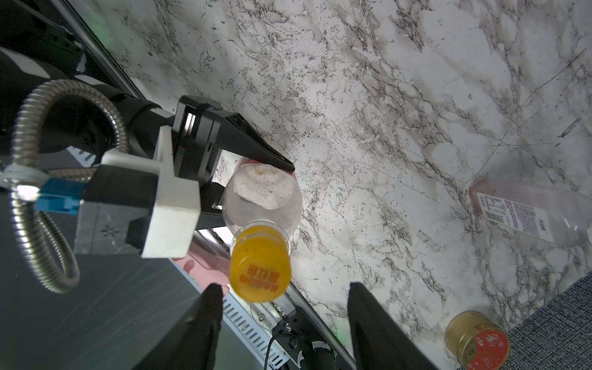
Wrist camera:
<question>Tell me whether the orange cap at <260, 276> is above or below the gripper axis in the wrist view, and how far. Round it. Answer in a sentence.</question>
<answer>In the tool frame, the up-or-down offset from the tool line to the orange cap at <260, 276> is 1 centimetre up.</answer>
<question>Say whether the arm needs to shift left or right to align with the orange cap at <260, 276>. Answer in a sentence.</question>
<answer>Measured against the claw, the orange cap at <260, 276> lies left.</answer>
